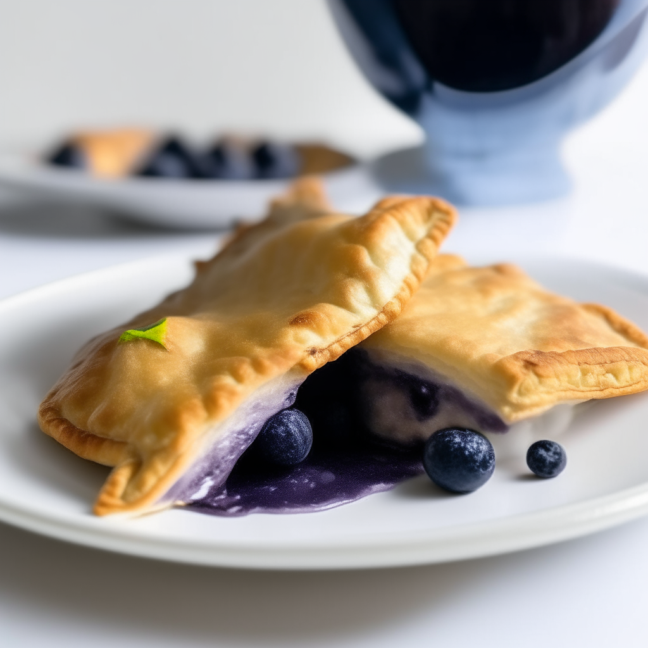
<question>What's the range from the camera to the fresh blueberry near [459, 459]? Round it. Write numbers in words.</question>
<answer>Twenty-seven centimetres.</answer>
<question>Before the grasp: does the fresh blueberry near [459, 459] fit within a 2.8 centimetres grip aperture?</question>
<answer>Yes.</answer>
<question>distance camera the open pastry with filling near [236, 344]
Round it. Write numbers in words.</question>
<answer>Twenty-nine centimetres.</answer>
